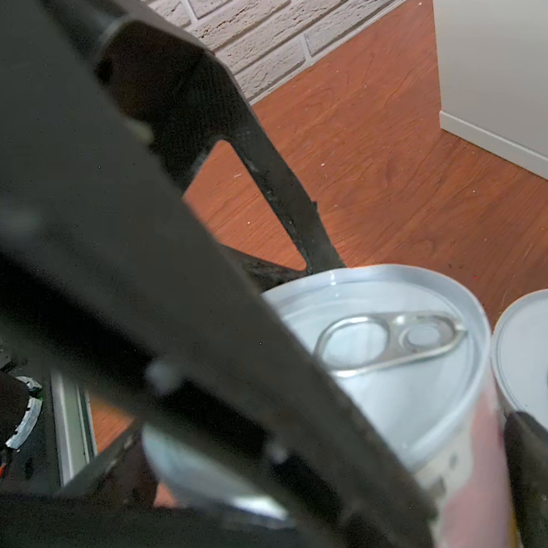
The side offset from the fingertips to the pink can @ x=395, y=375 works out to 1.3 centimeters to the right.
